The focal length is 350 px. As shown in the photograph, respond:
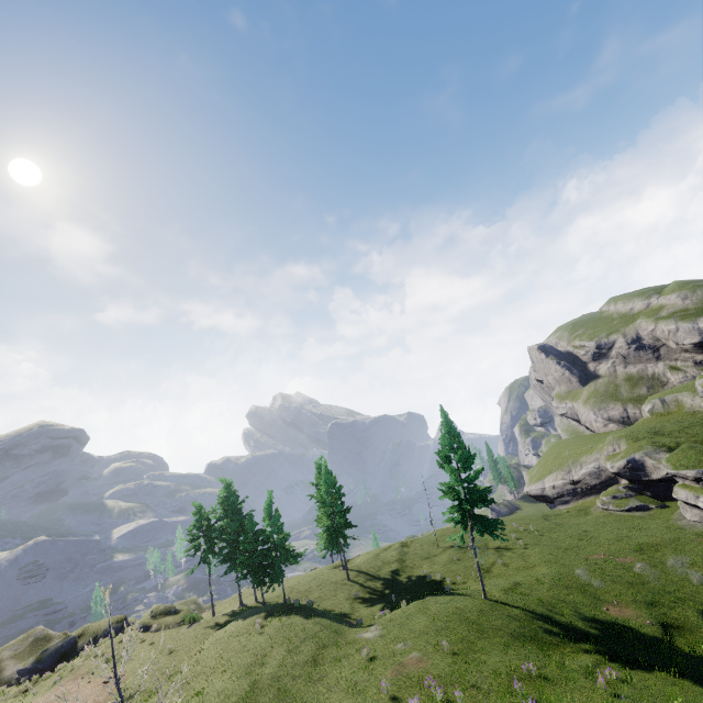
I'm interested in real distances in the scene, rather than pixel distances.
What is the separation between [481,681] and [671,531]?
28053 mm

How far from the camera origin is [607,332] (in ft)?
222

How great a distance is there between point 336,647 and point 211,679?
26.9 ft

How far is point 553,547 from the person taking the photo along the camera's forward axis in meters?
36.2

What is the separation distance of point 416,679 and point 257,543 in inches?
835

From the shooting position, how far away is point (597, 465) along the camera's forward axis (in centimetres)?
4872

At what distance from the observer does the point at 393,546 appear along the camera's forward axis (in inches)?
1912

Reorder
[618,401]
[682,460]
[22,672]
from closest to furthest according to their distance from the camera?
[682,460], [22,672], [618,401]

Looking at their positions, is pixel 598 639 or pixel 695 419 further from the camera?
pixel 695 419

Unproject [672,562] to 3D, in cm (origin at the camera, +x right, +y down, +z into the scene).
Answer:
(2706, 1781, 2961)

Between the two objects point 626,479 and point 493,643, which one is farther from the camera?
point 626,479

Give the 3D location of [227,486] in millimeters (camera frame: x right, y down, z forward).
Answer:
(-14359, 15635, 40844)

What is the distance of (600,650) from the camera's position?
2164 centimetres

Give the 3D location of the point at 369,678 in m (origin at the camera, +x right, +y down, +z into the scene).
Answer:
(1.05, 18.91, 20.34)

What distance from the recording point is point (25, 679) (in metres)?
39.0

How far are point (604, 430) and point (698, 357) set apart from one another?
17539 mm

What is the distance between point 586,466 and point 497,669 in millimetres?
39592

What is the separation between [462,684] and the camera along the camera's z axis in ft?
61.2

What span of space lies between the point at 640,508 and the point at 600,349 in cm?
3596

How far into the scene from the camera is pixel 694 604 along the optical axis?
82.1 ft

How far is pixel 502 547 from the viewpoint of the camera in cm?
3941

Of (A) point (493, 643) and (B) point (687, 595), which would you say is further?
(B) point (687, 595)

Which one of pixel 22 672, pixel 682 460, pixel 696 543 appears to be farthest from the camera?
pixel 22 672
